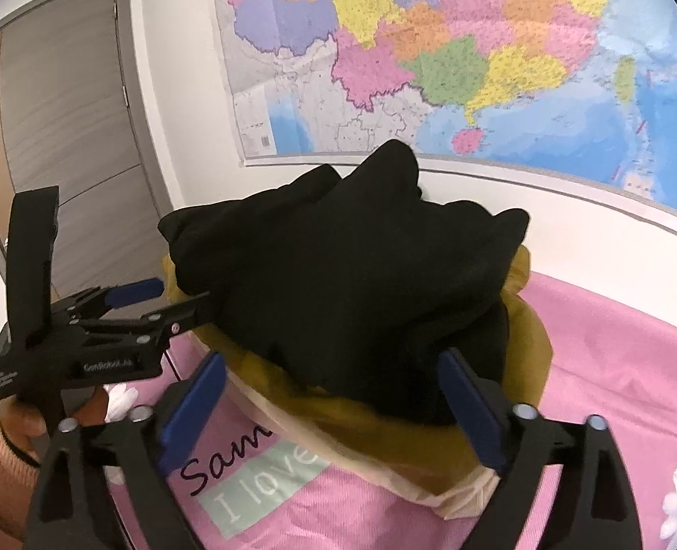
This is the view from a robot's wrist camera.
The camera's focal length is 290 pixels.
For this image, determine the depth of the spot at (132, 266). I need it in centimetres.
It's 105.8 cm away.
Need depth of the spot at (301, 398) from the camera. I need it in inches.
6.3 in or so.
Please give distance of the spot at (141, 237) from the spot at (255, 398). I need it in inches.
47.4 in
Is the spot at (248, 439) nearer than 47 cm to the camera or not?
yes
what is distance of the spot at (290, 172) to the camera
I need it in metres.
0.476 m, roughly.
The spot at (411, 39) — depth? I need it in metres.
I'd estimate 0.223 m.
